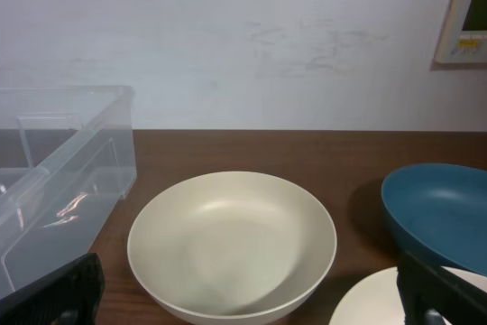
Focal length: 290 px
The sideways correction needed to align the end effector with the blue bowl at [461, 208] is 0.287 m right.
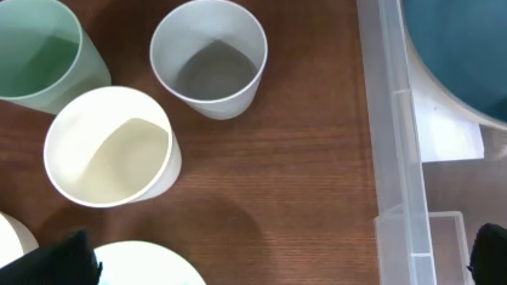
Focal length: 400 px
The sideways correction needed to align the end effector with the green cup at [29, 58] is 0.205 m left.
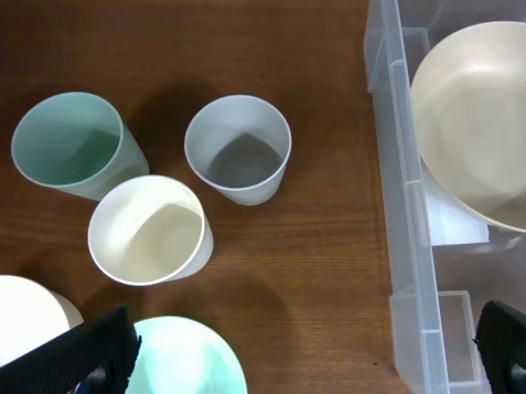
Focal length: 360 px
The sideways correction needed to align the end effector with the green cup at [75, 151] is 0.205 m left.
